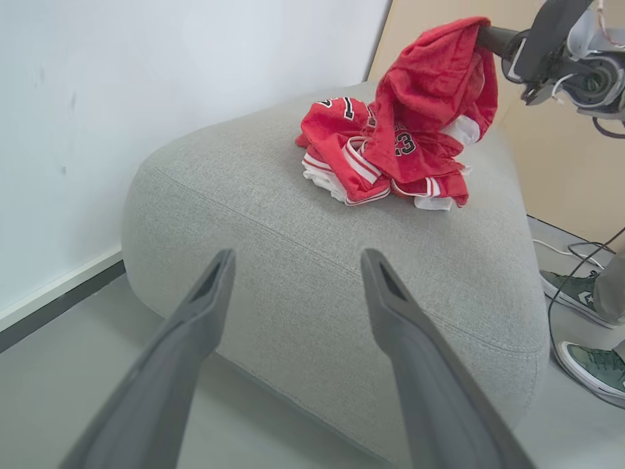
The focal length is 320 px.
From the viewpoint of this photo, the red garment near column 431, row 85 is 31.3 cm away.
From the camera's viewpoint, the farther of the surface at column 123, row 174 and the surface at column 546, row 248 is the surface at column 546, row 248.
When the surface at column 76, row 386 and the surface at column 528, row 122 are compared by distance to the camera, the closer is the surface at column 76, row 386.
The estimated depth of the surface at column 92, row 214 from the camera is 47.6 cm.
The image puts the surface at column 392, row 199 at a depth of 38.9 cm.
